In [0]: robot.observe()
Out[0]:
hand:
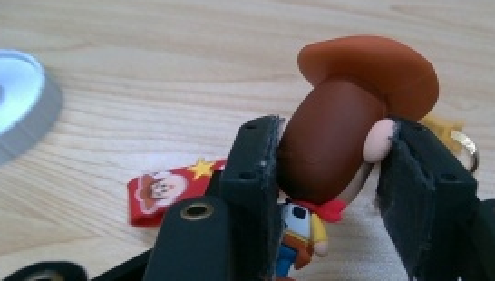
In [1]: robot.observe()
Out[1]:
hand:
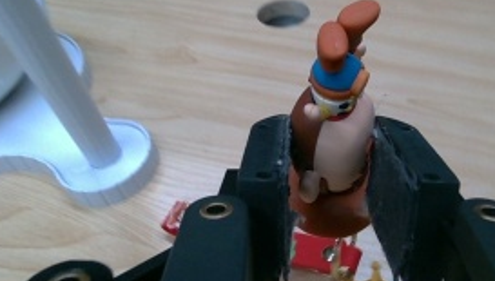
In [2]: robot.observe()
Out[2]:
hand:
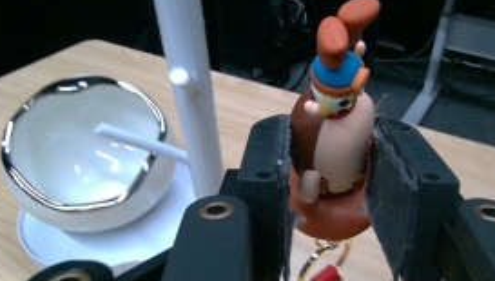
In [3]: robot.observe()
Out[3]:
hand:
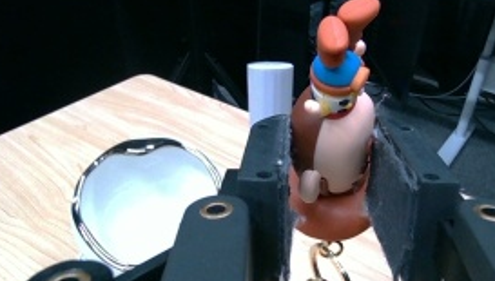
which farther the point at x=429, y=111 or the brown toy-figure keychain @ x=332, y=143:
the point at x=429, y=111
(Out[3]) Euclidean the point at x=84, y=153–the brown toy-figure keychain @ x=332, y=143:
53.8cm
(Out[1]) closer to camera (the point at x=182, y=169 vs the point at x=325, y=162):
the point at x=325, y=162
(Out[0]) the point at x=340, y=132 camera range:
9.3cm
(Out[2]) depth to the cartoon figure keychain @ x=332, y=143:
9.3cm
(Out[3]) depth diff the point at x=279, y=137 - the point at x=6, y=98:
-102.0cm
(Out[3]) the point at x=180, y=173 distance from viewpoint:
39.4cm
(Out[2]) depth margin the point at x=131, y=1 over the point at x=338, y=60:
140.9cm
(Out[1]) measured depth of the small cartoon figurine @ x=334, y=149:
9.2cm
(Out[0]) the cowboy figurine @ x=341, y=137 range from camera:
9.3cm
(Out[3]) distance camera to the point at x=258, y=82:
17.0cm
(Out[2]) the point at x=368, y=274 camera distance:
31.7cm
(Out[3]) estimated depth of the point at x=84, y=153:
57.4cm
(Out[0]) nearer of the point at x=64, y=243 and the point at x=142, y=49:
the point at x=64, y=243
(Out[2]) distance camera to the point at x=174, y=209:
38.1cm
